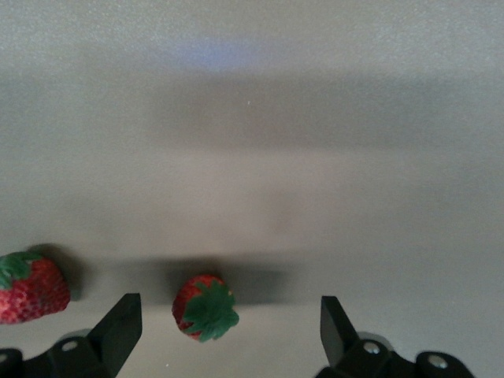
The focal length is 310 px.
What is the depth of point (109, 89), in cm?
12.6
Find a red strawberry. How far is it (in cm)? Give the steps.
Location: (34, 287)
Edge pixels: (35, 253), (35, 318)
Size in pixels = 318 - 253 = 65 px
Physical size ≈ 2.9 cm
Distance from the camera = focal length · physical size / size in pixels = 310 · 2.9 / 65 = 13.8 cm
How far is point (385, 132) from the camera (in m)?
0.140
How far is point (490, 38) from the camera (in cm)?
12.8
